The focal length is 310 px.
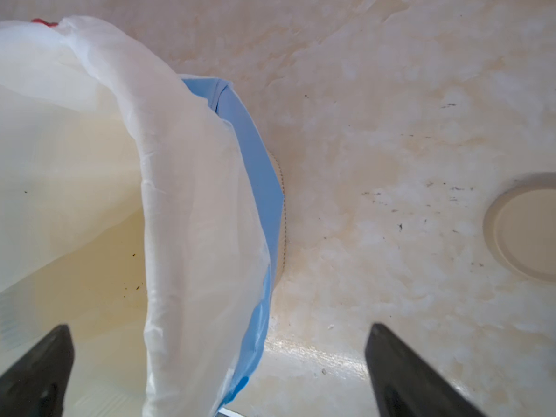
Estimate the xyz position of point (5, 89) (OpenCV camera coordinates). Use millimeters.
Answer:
(-188, -76, 178)

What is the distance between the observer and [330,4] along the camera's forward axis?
1.260ft

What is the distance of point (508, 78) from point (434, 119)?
0.230 ft

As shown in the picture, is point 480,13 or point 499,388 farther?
point 499,388

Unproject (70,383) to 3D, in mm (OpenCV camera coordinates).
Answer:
(-171, 133, 245)

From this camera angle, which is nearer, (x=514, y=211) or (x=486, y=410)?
(x=514, y=211)

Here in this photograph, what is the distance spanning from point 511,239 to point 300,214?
0.652ft

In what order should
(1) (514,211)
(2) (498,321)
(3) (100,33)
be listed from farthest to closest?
1. (2) (498,321)
2. (1) (514,211)
3. (3) (100,33)

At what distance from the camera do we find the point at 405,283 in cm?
38.6

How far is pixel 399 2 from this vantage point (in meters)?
0.365

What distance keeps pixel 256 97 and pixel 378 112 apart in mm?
152

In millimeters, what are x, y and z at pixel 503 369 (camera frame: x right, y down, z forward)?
(211, 141, 370)

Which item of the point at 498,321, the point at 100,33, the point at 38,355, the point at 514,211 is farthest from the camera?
the point at 498,321

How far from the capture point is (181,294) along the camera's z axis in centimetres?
12.8

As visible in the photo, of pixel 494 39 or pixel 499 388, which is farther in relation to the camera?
pixel 499 388

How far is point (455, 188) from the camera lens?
1.202ft

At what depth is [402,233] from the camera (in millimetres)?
382

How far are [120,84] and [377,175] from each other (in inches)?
12.54

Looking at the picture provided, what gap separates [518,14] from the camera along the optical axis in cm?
34.0

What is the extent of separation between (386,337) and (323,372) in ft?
1.153

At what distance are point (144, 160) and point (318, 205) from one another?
303 millimetres

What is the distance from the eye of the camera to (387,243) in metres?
0.387

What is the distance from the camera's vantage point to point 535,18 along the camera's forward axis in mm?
338
